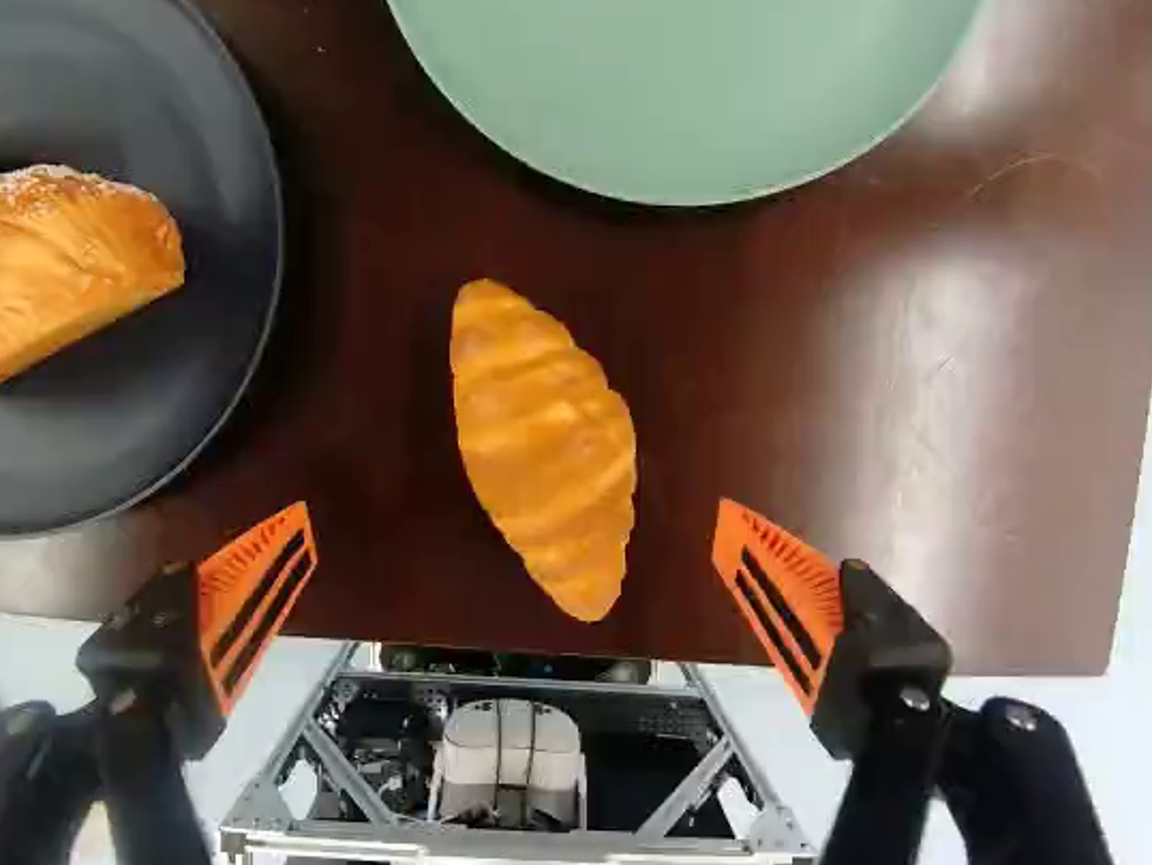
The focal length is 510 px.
**Question:** Confirm or deny: the orange-brown croissant at x=544, y=450 is wider than 4 cm. (yes/no)
**Answer:** yes

**Question:** What's the z-distance of the black plate at x=20, y=487 from the camera?
**Answer:** 22.5 cm

**Question:** What is the real-world size of the orange-brown croissant at x=544, y=450 at its longest?
**Answer:** 12.2 cm

**Question:** Which lies at the greater depth: the empty pale green plate at x=686, y=37 or the orange-brown croissant at x=544, y=450?
**Answer:** the empty pale green plate

